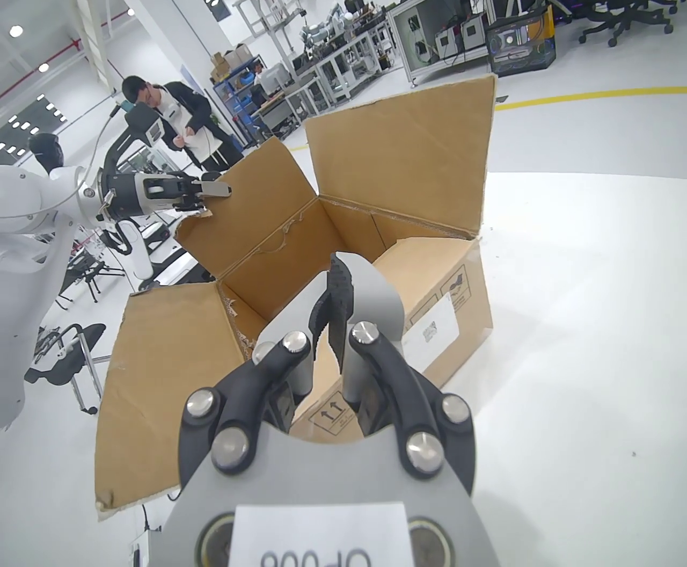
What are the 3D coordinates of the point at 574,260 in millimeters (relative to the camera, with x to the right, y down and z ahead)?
(316, -21, 317)

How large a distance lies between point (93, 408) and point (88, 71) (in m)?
7.450

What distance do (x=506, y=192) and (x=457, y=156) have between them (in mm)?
322

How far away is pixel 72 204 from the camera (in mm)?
296

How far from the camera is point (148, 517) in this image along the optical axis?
1041mm

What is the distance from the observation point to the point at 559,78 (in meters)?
1.744

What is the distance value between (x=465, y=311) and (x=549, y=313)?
13.2 centimetres

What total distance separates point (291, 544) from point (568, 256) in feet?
1.426

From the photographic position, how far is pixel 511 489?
0.219 meters

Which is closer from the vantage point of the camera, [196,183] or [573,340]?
[573,340]

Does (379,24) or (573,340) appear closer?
(573,340)

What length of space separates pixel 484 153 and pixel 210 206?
0.334m

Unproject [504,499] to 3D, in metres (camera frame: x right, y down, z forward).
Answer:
(0.157, 0.203, 0.217)

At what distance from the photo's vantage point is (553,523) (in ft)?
0.623

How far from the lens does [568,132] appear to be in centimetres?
137.4

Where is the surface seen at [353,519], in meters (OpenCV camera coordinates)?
(0.004, 0.046, 0.046)

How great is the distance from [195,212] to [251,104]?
229.92 inches

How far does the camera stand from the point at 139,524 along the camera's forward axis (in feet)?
3.438

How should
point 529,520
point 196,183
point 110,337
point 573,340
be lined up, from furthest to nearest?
point 110,337
point 196,183
point 573,340
point 529,520

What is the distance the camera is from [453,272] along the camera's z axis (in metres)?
0.226

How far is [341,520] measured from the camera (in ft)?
0.151

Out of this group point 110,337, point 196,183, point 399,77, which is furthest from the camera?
point 399,77
